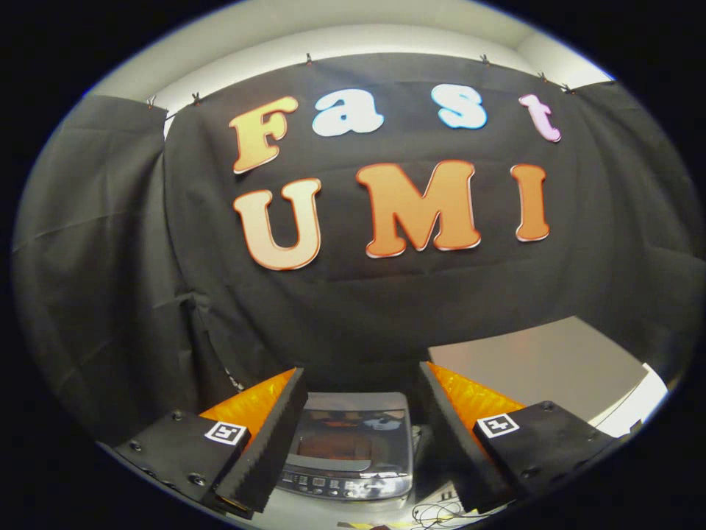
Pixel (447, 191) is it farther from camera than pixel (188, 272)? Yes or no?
No.
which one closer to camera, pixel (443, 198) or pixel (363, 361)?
Pixel (443, 198).
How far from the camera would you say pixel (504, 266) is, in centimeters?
68.7 cm.
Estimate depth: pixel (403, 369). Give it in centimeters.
79.6 cm.
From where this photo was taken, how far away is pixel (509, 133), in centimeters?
57.6 cm.
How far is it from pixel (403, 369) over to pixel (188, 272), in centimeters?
94.2 cm.
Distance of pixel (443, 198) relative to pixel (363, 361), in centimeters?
69.8 cm.
